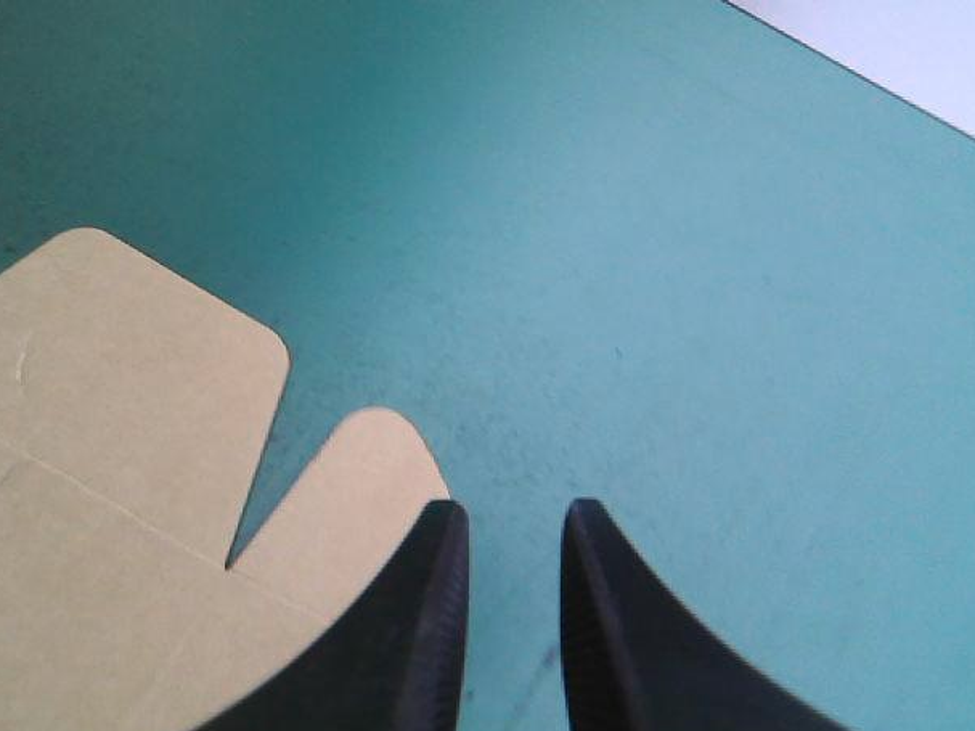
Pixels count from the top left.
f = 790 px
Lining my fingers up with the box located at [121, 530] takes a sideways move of 16.4 centimeters left.
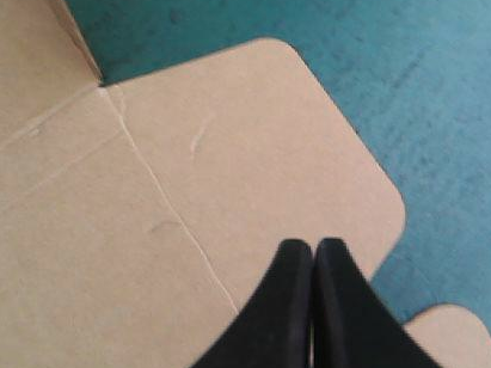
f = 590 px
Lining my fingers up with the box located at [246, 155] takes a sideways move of 3.2 centimeters left.
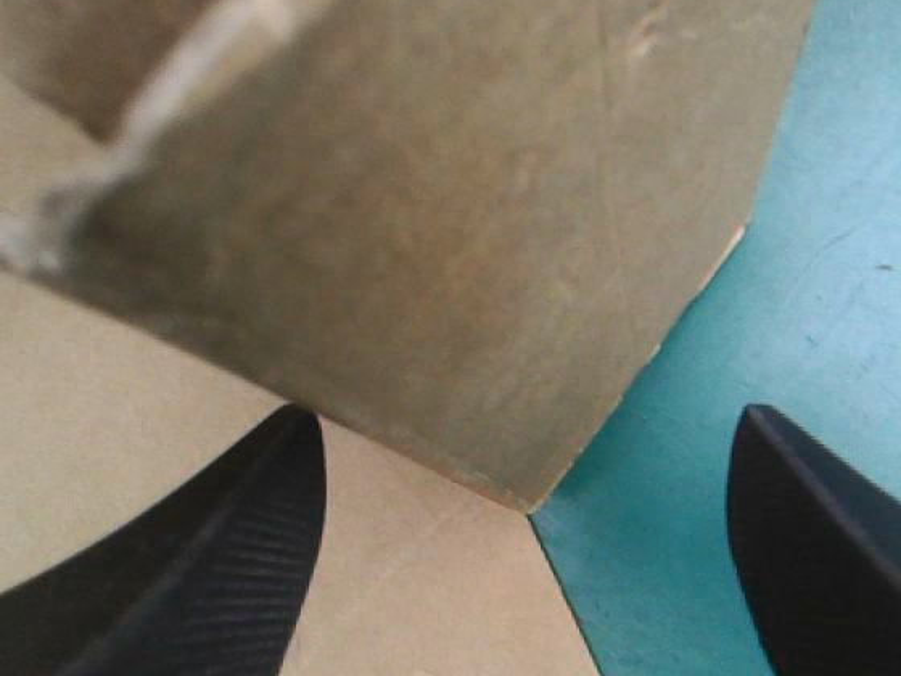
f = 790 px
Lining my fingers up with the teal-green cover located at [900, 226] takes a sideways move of 10.2 centimeters right.
